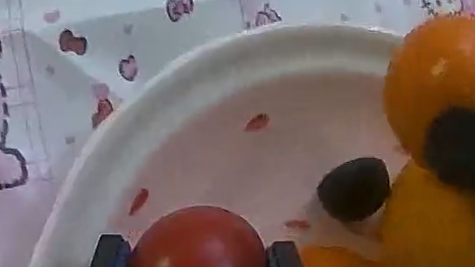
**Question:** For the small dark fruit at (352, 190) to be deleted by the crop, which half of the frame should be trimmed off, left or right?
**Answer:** Right.

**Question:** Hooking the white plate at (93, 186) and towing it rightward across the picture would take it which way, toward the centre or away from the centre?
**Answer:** Toward the centre.

